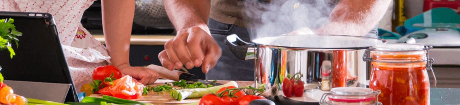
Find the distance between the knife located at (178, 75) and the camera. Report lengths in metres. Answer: 2.1
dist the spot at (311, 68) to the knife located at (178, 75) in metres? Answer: 0.7
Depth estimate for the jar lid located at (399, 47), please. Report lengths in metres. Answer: 1.4
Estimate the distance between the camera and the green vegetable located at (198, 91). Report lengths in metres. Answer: 1.8
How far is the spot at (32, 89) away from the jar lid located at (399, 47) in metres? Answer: 0.7
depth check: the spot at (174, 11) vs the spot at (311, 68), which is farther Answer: spot at (174, 11)
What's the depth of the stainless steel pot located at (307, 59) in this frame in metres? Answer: 1.5
